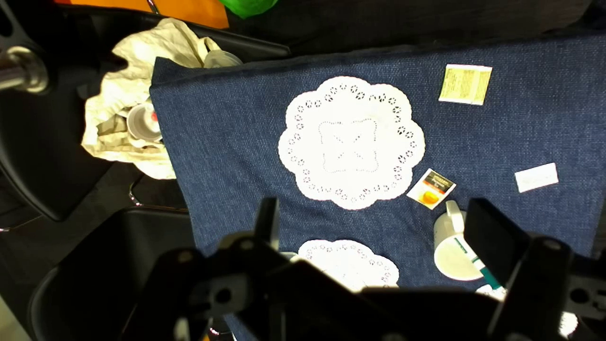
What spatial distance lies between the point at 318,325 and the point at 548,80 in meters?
0.577

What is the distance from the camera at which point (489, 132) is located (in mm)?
554

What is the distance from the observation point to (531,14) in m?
1.116

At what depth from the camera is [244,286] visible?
0.115 m

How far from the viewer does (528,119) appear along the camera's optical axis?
0.535m

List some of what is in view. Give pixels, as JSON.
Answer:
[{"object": "marker", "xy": [477, 262]}]

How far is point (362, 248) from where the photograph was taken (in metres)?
0.697

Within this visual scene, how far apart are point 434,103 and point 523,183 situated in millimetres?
210

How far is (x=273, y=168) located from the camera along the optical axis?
649 millimetres

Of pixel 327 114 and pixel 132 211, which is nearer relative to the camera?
pixel 327 114

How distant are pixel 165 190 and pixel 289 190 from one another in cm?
107.9

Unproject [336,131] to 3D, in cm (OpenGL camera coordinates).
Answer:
(5.4, 6.7, -59.5)

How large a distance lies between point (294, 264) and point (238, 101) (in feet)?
1.769

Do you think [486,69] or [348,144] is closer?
[486,69]

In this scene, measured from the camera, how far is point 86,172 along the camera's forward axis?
2.743ft

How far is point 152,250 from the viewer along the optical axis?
1.156m

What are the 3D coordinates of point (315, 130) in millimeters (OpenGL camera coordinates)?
(18, 71, -600)

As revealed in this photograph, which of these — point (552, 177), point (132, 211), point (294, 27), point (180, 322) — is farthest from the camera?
point (294, 27)
